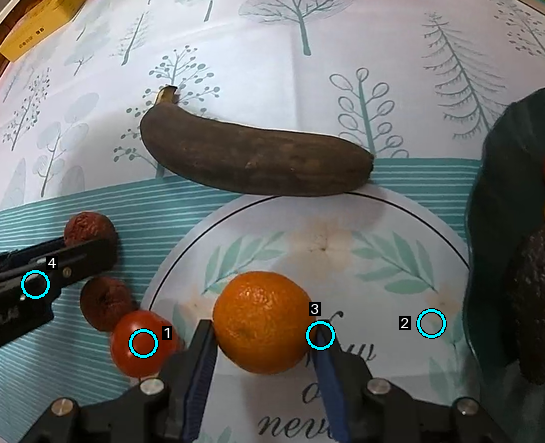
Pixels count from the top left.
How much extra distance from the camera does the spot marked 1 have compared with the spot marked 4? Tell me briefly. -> Roughly 43 millimeters.
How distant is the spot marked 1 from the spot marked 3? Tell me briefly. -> My estimate is 82 millimeters.
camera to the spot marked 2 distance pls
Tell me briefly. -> That's 125 millimeters.
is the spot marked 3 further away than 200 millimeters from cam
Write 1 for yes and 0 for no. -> 0
